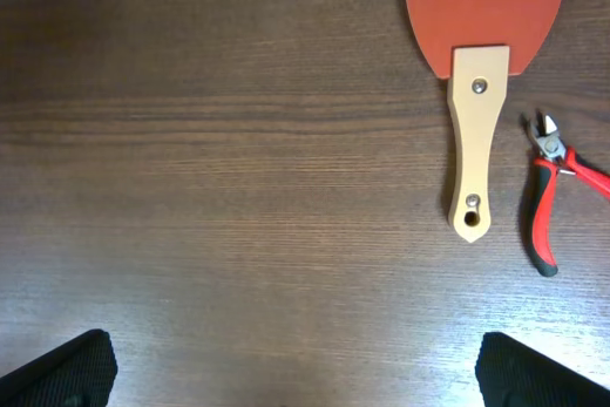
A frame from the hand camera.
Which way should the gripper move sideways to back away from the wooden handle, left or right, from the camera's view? left
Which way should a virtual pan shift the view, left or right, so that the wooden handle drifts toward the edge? left
